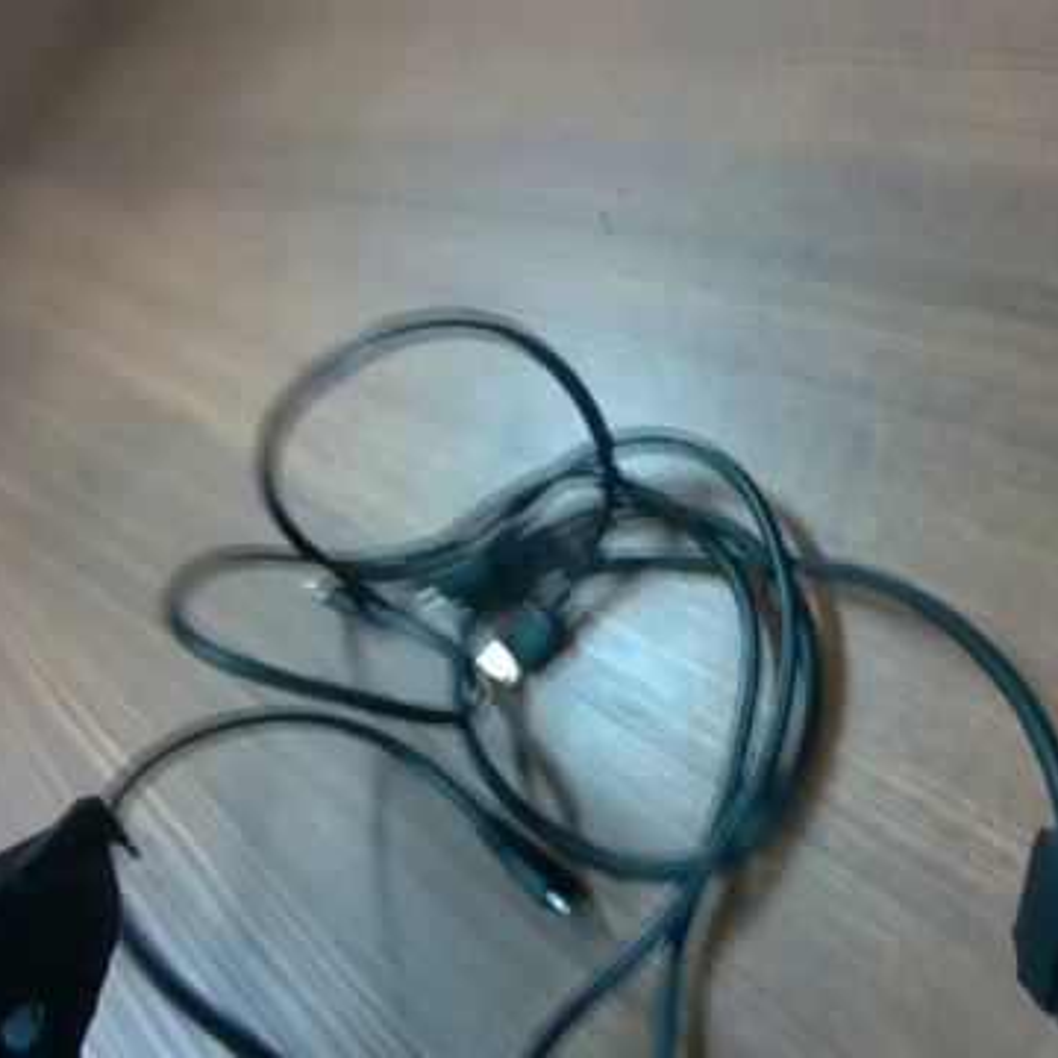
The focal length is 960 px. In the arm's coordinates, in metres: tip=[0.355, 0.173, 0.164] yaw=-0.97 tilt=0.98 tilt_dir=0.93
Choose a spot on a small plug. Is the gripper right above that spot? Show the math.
Small plug: at (539, 871)
Spot straight below the gripper: (888, 961)
Offset right in the picture ≈ -0.095 m
Offset up in the picture ≈ 0.025 m
Picture right, in the arm's axes = (cos(yaw), sin(yaw)) = (cos(-0.97), sin(-0.97)) = (0.565, -0.825)
Picture up, in the arm's axes = (-sin(yaw), cos(yaw)) = (0.825, 0.565)
Move = offset right × picture right + offset up × picture up = -0.095 × (0.565, -0.825) + 0.025 × (0.825, 0.565) = (-0.033, 0.092) m
Goal = tip + move = (0.355, 0.173) + (-0.033, 0.092) = (0.322, 0.265) m
Length of the move = √((-0.033)² + 0.092²) = 0.098 m
Lined up (within 0.02 m)? 0.098 ≥ 0.02, so no
